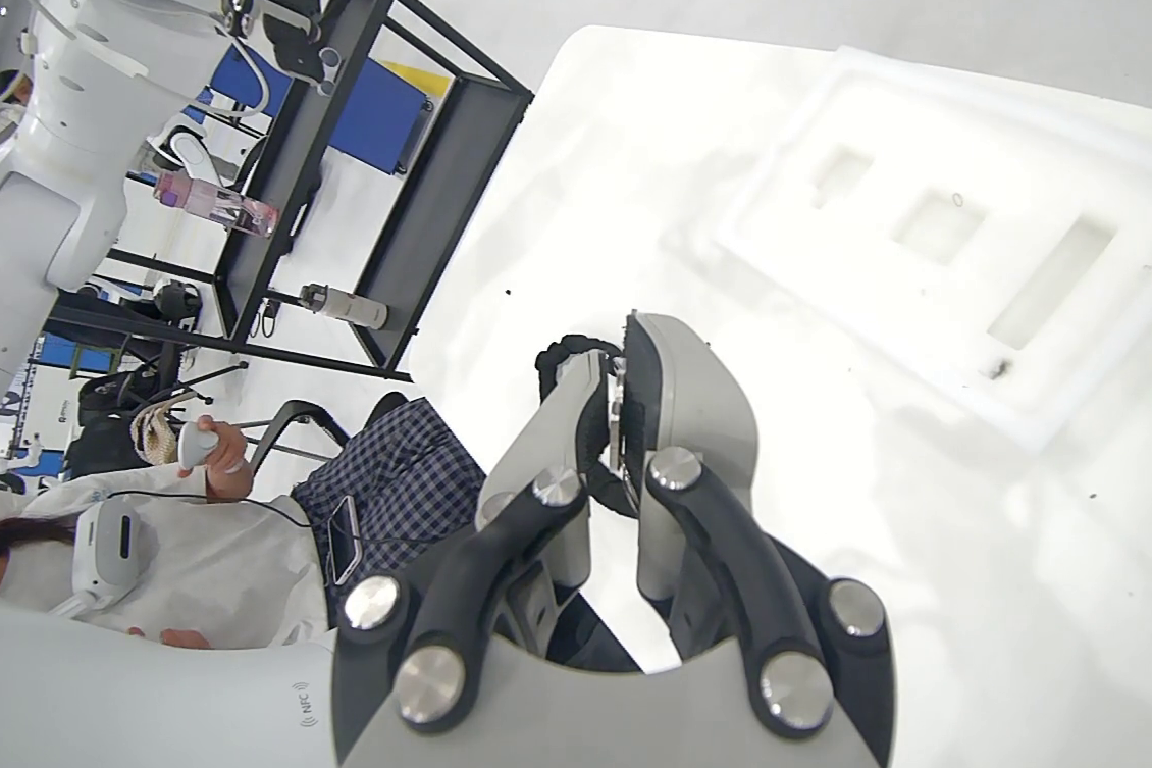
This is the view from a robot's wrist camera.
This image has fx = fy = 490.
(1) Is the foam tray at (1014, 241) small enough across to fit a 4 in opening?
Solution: No.
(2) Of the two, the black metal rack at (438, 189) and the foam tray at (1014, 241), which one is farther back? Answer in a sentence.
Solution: Seen from the camera, of the black metal rack at (438, 189) and the foam tray at (1014, 241) the further one is the black metal rack.
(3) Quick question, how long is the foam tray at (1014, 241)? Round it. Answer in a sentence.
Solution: The estimate for the length of the foam tray at (1014, 241) is 31 cm.
